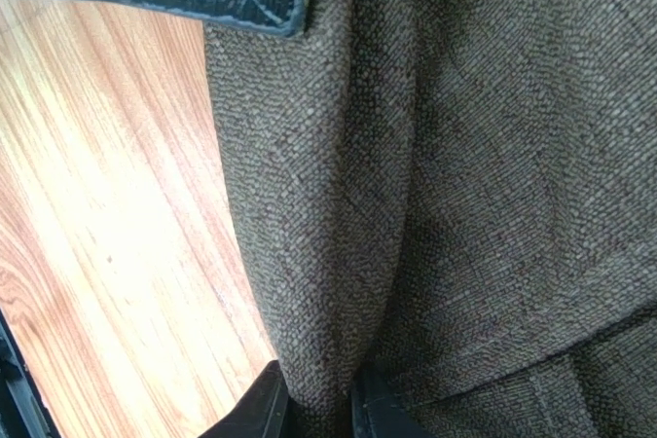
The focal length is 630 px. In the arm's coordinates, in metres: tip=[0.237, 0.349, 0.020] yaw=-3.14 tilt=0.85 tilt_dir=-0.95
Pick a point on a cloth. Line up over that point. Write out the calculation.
Cloth: at (543, 139)
Spot straight below the gripper: (338, 367)
Error right in the picture ≈ 0.048 m
Error up in the picture ≈ 0.054 m
Picture right, in the arm's axes = (cos(yaw), sin(yaw)) = (cos(-3.14), sin(-3.14)) = (-1.000, -0.002)
Picture up, in the arm's axes = (-sin(yaw), cos(yaw)) = (0.002, -1.000)
Move = error right * picture right + error up * picture up = 0.048 * (-1.000, -0.002) + 0.054 * (0.002, -1.000) = (-0.048, -0.054) m
Target = tip + move = (0.237, 0.349) + (-0.048, -0.054) = (0.189, 0.295) m
Distance to move = sqrt((-0.048)^2 + (-0.054)^2) = 0.072 m
Lined up to begin with (within 0.02 m)? 0.072 >= 0.02, so no
